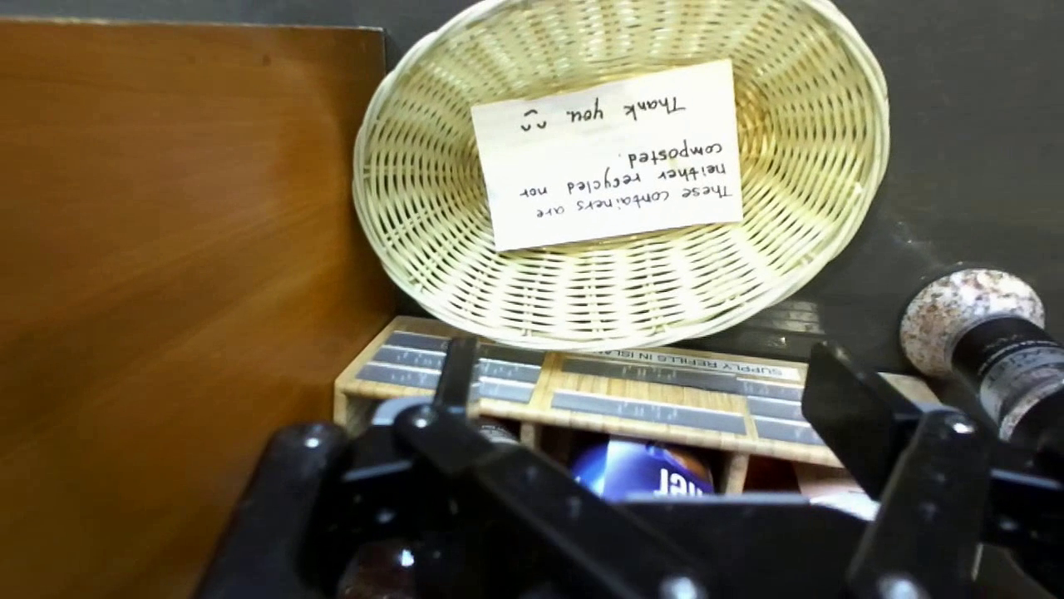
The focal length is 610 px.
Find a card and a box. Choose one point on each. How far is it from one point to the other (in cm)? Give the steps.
Card: at (611, 154), depth ≈ 30.5 cm
Box: at (640, 391), depth ≈ 29.9 cm
Difference in the image plane ≈ 11.9 cm
Depth difference = 30.5 − 29.9 = 0.6 cm
Total distance = √(difference in the image plane² + depth difference²) = √(11.9² + 0.6²) = 11.9 cm
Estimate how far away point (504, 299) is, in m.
0.317
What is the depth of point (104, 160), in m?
0.156
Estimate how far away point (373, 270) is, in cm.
33.0
